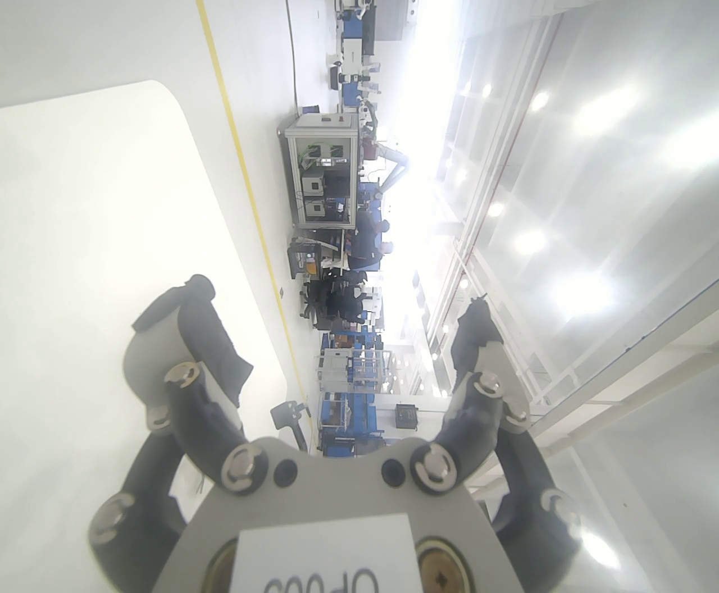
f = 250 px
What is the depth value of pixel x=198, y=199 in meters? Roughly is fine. 0.4
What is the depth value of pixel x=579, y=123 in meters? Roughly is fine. 4.1
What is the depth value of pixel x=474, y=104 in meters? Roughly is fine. 6.3
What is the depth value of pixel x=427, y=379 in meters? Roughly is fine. 7.1
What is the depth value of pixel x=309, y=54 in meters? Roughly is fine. 4.0
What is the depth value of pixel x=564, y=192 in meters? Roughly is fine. 4.3
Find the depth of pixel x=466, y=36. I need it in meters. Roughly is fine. 6.0
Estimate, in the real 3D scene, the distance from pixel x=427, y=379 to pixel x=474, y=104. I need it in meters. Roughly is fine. 7.3
